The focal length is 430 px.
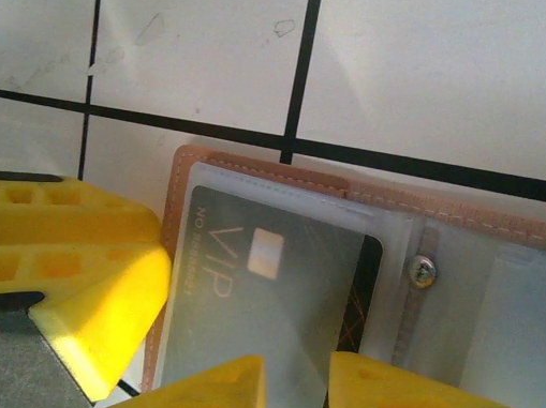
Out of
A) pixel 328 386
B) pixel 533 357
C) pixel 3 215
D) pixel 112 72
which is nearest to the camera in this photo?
pixel 533 357

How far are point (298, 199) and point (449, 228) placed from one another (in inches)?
1.36

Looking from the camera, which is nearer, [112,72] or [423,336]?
[423,336]

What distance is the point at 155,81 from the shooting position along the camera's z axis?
146 millimetres

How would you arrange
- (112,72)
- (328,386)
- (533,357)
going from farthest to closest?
(112,72) → (328,386) → (533,357)

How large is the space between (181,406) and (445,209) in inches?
2.53

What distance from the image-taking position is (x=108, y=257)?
0.109 metres

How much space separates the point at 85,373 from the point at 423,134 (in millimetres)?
95

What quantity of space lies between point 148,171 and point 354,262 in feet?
0.286

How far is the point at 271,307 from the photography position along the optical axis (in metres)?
0.103

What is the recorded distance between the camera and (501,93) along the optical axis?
8.3cm

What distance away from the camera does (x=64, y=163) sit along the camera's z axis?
0.598 feet

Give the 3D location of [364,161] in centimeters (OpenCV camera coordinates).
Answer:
(2.2, -1.0, 10.0)

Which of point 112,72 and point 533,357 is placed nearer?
point 533,357

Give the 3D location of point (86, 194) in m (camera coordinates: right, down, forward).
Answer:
(-0.059, -0.003, 0.135)

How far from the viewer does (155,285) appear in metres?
0.116

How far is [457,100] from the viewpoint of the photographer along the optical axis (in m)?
0.088

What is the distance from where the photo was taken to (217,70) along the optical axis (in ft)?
0.423

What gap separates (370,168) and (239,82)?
0.048m

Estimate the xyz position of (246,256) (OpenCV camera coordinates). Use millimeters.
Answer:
(-7, 13, 107)

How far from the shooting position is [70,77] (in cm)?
17.9
